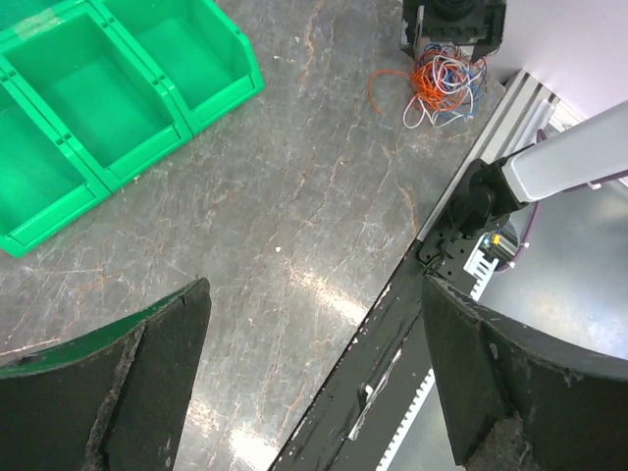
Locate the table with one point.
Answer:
(314, 373)

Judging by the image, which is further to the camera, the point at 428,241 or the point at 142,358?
the point at 428,241

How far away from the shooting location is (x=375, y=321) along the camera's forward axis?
0.527 metres

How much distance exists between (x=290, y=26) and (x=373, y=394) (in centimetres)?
54.8

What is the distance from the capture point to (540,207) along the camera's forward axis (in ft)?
2.042

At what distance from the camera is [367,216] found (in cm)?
55.4

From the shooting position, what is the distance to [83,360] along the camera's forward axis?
0.072 m

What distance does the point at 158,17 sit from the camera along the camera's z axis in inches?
20.59

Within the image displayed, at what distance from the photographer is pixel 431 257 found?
0.555 metres

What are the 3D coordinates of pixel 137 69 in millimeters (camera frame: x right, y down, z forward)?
(-210, -192, 438)

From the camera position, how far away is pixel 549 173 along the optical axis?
401 mm

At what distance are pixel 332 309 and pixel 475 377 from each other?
0.425 metres

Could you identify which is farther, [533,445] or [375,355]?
[375,355]

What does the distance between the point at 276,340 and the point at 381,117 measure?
14.31 inches

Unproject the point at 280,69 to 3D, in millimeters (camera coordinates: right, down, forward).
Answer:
(-59, -248, 568)

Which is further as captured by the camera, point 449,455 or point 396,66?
point 396,66

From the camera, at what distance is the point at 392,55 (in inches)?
24.34

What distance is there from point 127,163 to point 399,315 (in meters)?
0.401
